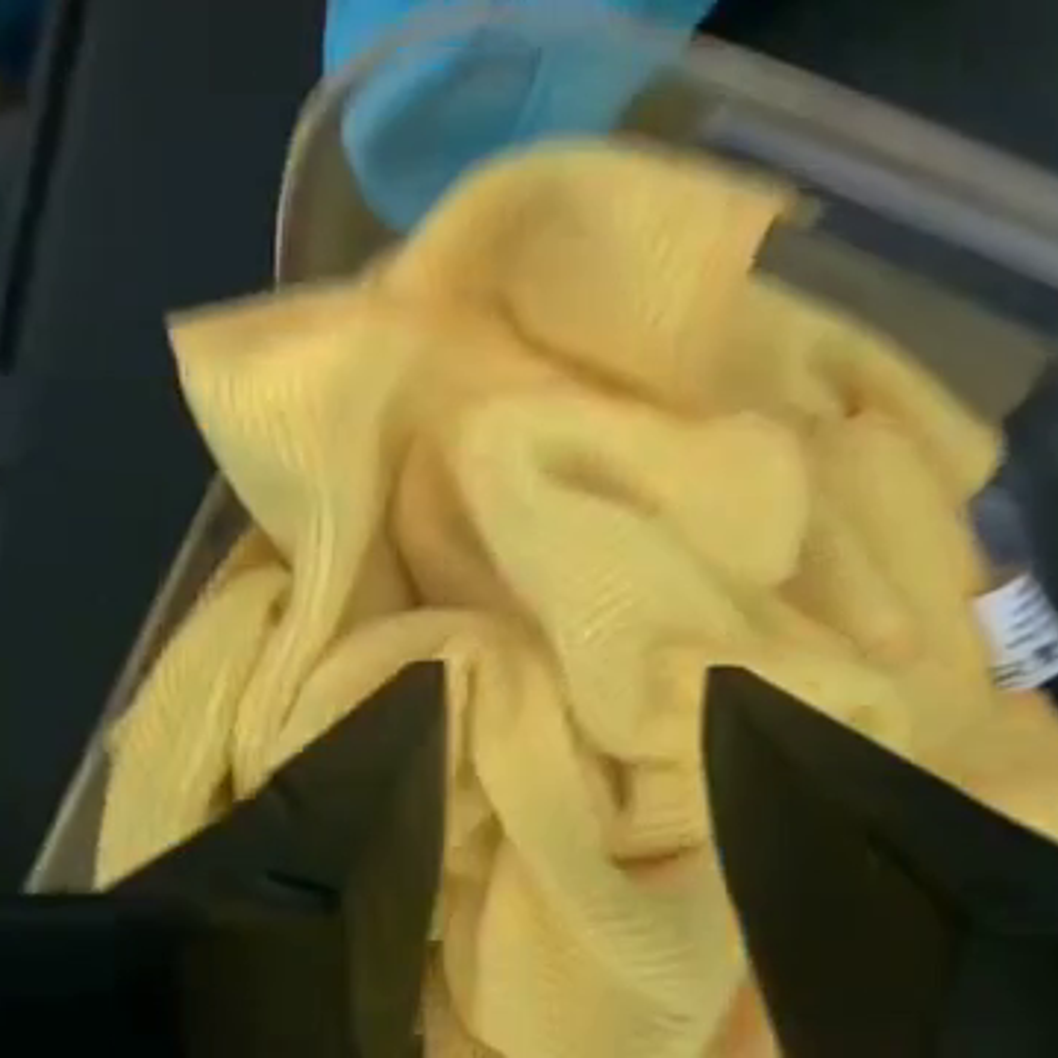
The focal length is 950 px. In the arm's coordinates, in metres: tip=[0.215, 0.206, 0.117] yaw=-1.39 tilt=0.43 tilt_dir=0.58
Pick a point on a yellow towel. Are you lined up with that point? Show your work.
Yellow towel: at (603, 480)
Going straight down, the gripper lands at: (598, 676)
Offset right in the picture ≈ 0.000 m
Offset up in the picture ≈ 0.027 m
Picture right, in the arm's axes = (cos(yaw), sin(yaw)) = (cos(-1.39), sin(-1.39)) = (0.180, -0.984)
Picture up, in the arm's axes = (-sin(yaw), cos(yaw)) = (0.984, 0.180)
Move = offset right * picture right + offset up * picture up = 0.000 * (0.180, -0.984) + 0.027 * (0.984, 0.180) = (0.027, 0.005) m
Target = tip + move = (0.215, 0.206) + (0.027, 0.005) = (0.242, 0.211) m
Distance to move = sqrt(0.027^2 + 0.005^2) = 0.027 m
Lined up (within 0.02 m)? 0.027 >= 0.02, so no
